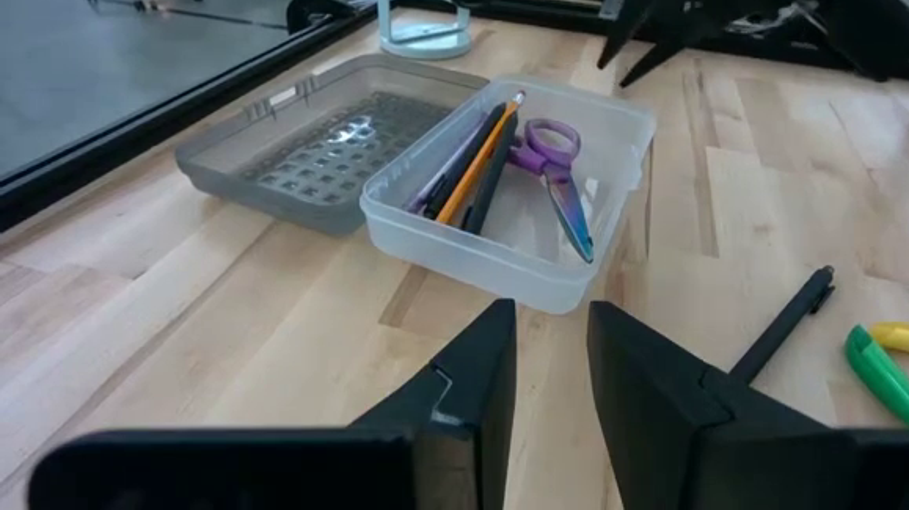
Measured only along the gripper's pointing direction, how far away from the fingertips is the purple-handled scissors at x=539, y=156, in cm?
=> Approximately 24.9 cm.
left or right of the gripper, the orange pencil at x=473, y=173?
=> Left, that's it.
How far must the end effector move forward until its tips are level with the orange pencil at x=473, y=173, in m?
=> About 0.232 m.
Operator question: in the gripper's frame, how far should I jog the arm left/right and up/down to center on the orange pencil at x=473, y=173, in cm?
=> It's 3.3 cm to the left and 2.2 cm down.
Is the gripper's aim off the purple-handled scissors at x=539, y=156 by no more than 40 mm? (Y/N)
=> Y
